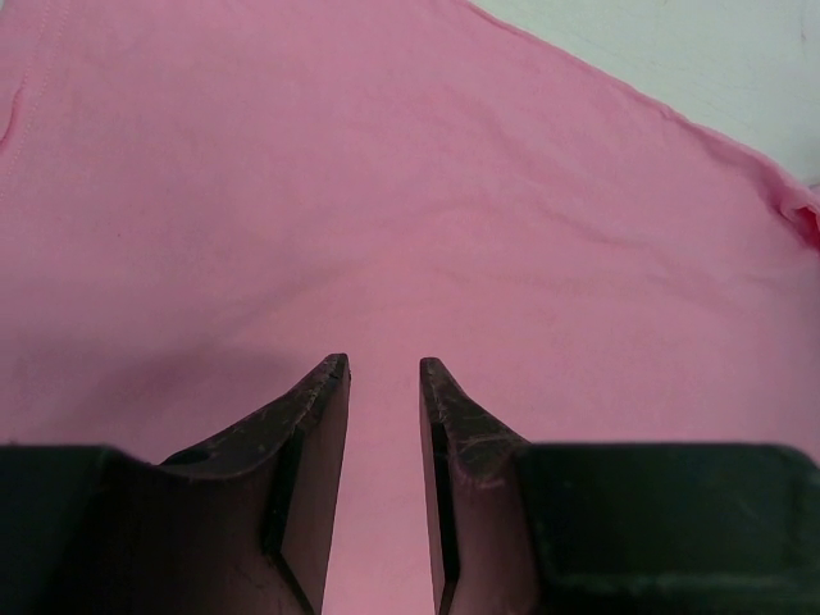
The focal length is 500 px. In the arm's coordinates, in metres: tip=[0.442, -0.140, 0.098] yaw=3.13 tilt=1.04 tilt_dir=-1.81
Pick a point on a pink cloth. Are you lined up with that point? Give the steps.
Pink cloth: pixel (251, 188)
Spot straight below the gripper: (325, 368)
Error right in the image ≈ -0.035 m
Error up in the image ≈ 0.078 m
Image right, in the arm's axes = (cos(yaw), sin(yaw)) = (cos(3.13), sin(3.13)) = (-1.000, 0.012)
Image up, in the arm's axes = (-sin(yaw), cos(yaw)) = (-0.012, -1.000)
Move = error right × image right + error up × image up = -0.035 × (-1.000, 0.012) + 0.078 × (-0.012, -1.000) = (0.034, -0.078) m
Target = tip + move = (0.442, -0.140) + (0.034, -0.078) = (0.476, -0.218) m
Length of the move = √(0.034² + (-0.078)²) = 0.085 m
Lined up (within 0.02 m)? 0.085 ≥ 0.02, so no
